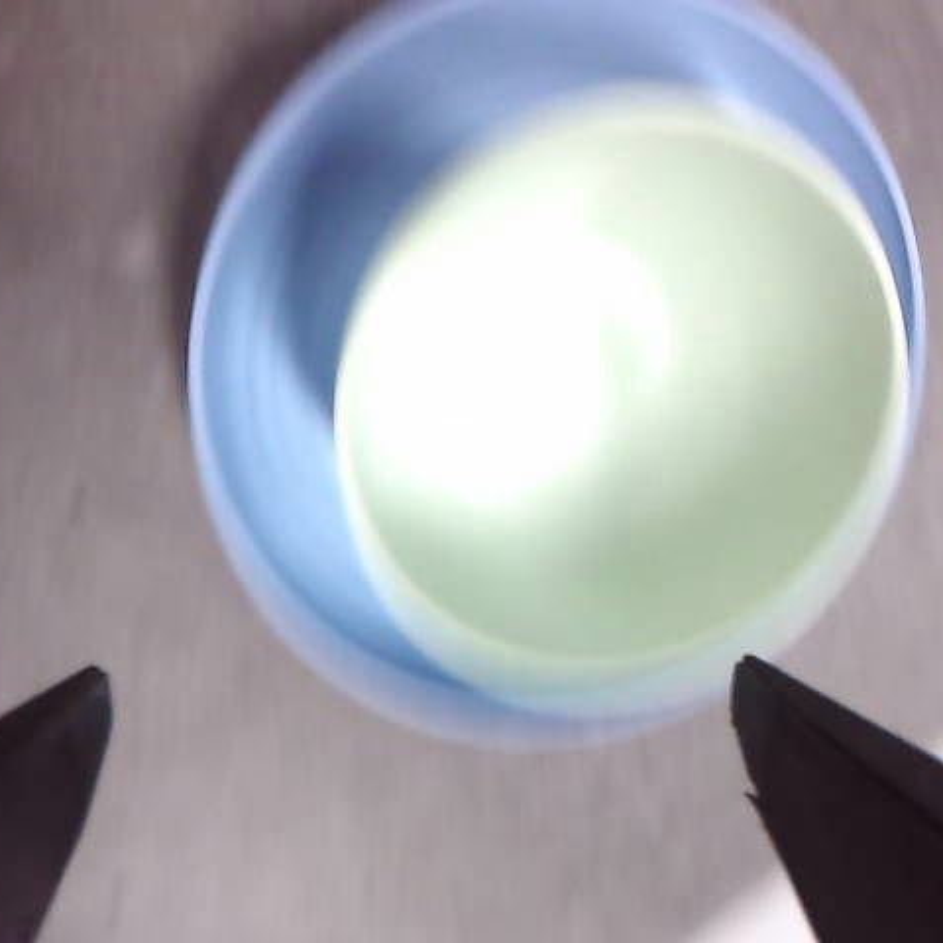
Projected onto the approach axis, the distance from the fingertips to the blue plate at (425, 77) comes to 13.2 cm.
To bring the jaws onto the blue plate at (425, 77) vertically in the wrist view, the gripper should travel 8.5 cm up.
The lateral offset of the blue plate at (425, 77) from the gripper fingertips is 0.1 cm left.
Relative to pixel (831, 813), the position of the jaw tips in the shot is higher.
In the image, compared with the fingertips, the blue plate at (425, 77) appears higher.
